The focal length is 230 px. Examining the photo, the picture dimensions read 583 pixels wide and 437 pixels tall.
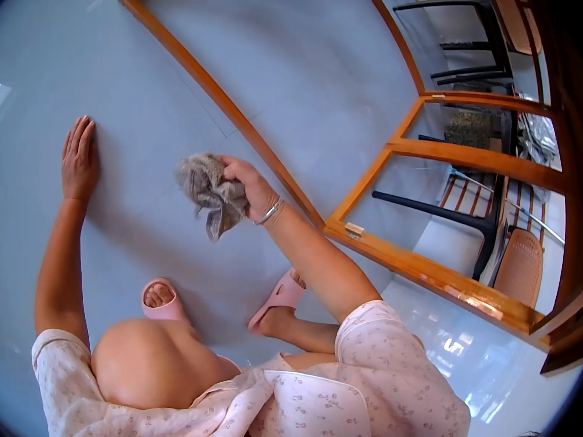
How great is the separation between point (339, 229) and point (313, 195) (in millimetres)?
704

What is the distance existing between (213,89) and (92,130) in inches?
9.85

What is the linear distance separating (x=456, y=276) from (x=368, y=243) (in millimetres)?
234

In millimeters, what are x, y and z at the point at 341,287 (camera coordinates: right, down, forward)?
(77, 103, 323)

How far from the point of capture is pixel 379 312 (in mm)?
276

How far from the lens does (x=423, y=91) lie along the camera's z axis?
77.7 centimetres

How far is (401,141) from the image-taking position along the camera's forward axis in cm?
69.0

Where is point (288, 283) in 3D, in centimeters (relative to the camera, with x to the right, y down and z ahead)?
(-0.6, 17.9, 60.3)

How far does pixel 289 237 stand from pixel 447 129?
52.68 inches

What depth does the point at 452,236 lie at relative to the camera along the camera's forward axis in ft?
3.165

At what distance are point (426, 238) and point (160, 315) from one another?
1.209 meters

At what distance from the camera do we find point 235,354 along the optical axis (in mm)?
563

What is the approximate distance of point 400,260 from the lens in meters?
0.422

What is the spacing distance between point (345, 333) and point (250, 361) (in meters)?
0.479

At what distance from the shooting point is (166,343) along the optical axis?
173mm

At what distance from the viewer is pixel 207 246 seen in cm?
49.3

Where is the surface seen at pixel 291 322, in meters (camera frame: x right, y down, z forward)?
(0.004, 0.270, 0.540)

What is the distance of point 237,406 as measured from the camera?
12.3 cm
